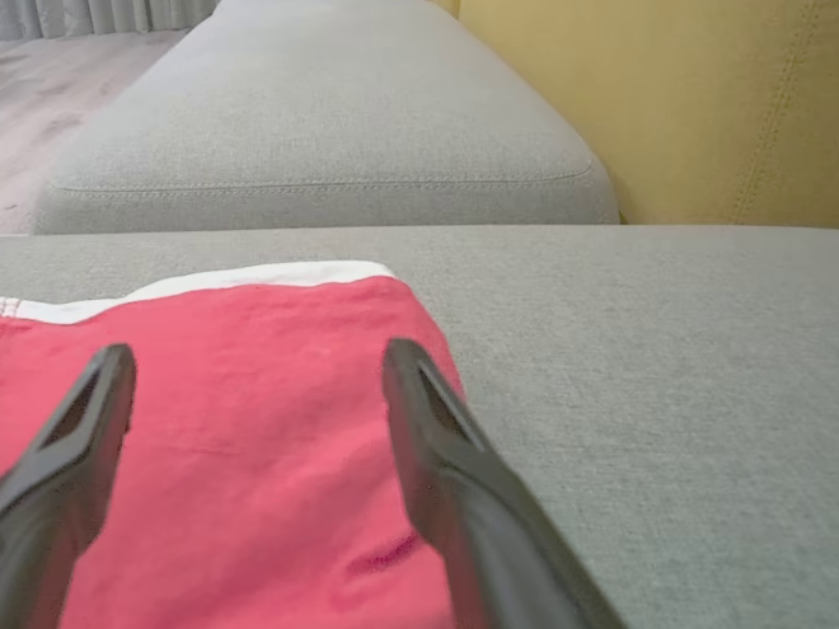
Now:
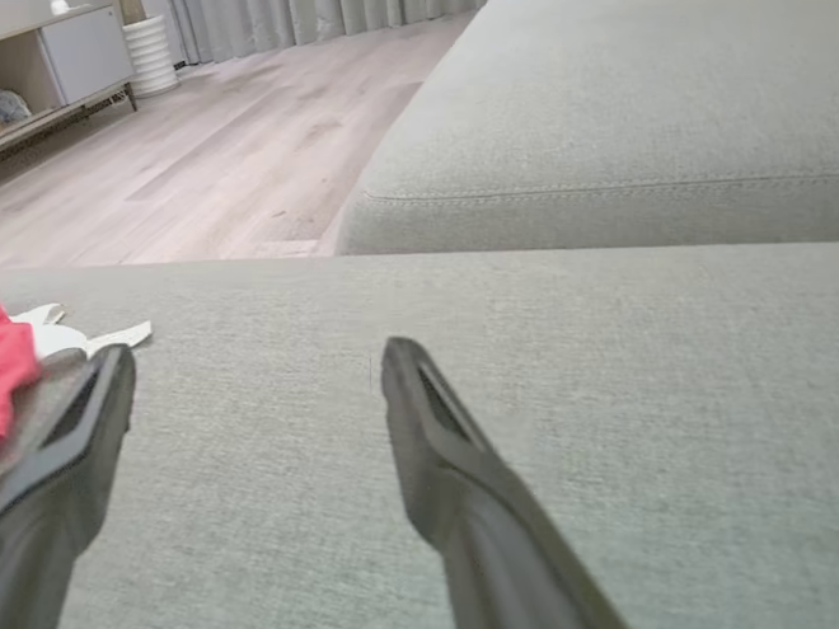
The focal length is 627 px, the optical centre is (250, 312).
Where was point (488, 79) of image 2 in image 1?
[170, 91]
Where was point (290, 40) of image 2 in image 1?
[36, 31]
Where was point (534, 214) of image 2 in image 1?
[184, 207]
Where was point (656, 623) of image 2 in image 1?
hidden
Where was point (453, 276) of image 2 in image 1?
[71, 249]
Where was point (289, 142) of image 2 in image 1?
[25, 136]
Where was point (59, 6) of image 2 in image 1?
out of view
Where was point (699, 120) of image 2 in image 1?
[305, 137]
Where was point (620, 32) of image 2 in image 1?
[278, 62]
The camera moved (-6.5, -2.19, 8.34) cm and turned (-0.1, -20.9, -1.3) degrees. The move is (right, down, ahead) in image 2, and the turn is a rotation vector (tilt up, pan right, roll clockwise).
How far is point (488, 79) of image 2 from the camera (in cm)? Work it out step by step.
In image 1: (170, 91)
Lens distortion: small
Without the rotation = (170, 91) rotated by (0.1, 20.9, 1.3) degrees = (407, 86)
Parallax in x = 407 - 488 = -81 px
Pixels from centre = 407 - 250 = 157 px
Depth = (focal length · move right - pixels from centre · move ahead) / parallax = (627 · (-6.5) - 157 · 8.34) / (-81) = (-4075.5 - 1309.38) / (-81) = -5384.88 / (-81) = 66.5 cm
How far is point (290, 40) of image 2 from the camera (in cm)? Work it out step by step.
In image 1: (36, 31)
Lens distortion: small
Without the rotation = (36, 31) rotated by (0.1, 20.9, 1.3) degrees = (278, 42)
Parallax in x = 278 - 290 = -12 px
Pixels from centre = 278 - 250 = 28 px
Depth = (focal length · move right - pixels from centre · move ahead) / parallax = (627 · (-6.5) - 28 · 8.34) / (-12) = (-4075.5 - 233.52) / (-12) = -4309.02 / (-12) = 359.1 cm
